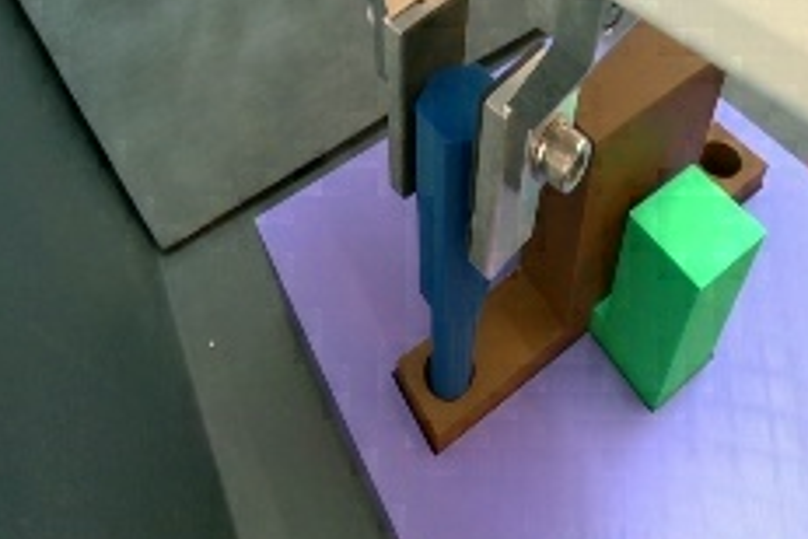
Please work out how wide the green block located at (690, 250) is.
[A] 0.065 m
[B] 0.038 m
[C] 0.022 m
[B] 0.038 m
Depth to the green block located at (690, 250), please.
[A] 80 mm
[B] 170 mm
[B] 170 mm
